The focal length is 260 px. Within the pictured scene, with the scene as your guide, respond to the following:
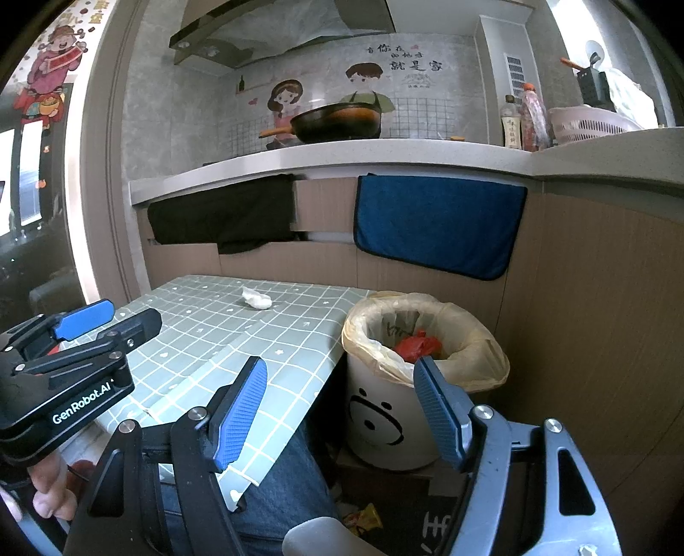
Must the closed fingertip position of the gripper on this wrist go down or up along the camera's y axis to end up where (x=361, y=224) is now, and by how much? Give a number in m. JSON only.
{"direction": "up", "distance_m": 0.182}

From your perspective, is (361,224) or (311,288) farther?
(311,288)

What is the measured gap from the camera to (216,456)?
0.061m

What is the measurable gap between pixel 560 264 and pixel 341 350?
420mm

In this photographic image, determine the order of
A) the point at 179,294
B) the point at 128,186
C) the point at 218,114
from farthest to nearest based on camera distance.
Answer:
the point at 218,114 > the point at 128,186 > the point at 179,294

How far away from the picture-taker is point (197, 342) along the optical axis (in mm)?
412

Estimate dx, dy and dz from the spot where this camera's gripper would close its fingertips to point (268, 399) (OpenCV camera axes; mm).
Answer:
(-89, 99, 167)

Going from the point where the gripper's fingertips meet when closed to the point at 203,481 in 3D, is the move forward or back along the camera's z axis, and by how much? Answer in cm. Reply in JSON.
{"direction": "back", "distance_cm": 8.0}

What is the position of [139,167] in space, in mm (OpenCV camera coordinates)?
(-847, -516, 775)

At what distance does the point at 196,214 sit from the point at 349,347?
644mm

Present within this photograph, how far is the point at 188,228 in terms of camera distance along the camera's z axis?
73.5cm

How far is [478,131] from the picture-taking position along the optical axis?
2.715 ft

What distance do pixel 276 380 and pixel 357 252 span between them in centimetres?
36.8

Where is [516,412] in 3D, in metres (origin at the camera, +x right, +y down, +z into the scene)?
(0.389, 0.270, 0.436)

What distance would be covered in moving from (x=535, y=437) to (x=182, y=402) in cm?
35.9

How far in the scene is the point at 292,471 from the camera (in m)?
0.241

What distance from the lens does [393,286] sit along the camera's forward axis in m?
0.610

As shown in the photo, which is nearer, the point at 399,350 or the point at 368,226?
the point at 399,350

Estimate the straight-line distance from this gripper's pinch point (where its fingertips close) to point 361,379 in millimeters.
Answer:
259

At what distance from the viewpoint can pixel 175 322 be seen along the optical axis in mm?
477

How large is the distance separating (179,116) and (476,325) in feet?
4.715

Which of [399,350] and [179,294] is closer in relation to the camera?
[399,350]

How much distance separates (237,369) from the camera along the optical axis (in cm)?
35.3

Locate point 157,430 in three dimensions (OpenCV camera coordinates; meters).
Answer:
(-0.065, 0.050, 0.067)

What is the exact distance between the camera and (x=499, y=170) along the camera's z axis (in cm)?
42.2

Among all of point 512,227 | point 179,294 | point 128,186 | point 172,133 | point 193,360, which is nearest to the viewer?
point 193,360

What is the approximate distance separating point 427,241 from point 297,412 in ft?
1.410
